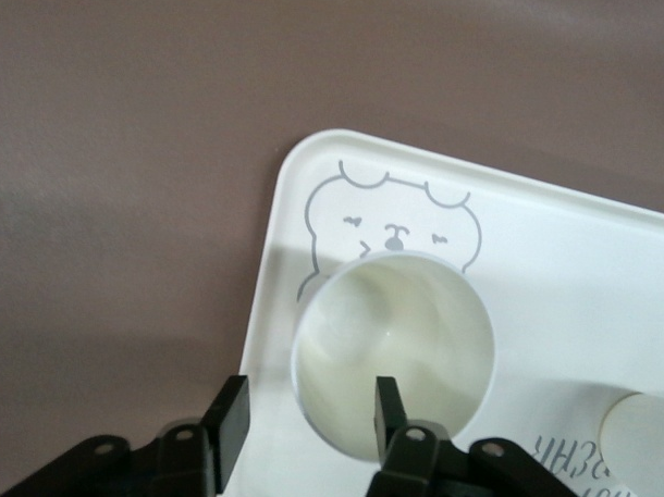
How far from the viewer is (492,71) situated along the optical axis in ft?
0.80

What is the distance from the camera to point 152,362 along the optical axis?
0.21 metres

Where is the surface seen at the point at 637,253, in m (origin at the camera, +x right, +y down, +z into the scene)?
(0.192, 0.003, 0.260)

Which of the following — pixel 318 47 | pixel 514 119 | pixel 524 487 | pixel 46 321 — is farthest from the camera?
pixel 514 119

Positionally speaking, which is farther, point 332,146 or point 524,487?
point 332,146

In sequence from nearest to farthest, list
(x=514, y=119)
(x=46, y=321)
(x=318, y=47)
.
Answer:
(x=46, y=321)
(x=318, y=47)
(x=514, y=119)

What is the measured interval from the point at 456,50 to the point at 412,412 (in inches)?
7.74

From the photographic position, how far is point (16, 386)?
20.1cm

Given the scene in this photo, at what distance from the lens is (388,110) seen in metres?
0.23

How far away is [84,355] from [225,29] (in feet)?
0.58

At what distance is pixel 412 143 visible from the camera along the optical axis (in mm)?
236

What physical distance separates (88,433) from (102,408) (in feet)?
0.04

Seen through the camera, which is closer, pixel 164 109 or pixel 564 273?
pixel 164 109

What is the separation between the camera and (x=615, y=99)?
0.850ft

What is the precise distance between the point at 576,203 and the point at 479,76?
0.10m

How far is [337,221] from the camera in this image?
8.79 inches

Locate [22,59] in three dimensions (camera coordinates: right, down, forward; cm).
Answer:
(-14.6, -8.9, 20.0)

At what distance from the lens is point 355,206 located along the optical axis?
225 mm

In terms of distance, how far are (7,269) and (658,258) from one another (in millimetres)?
366

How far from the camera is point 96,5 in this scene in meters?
0.21

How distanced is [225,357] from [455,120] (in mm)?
182

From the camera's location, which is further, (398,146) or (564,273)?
(564,273)

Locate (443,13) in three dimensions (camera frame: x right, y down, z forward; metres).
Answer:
(0.063, -0.133, 0.238)
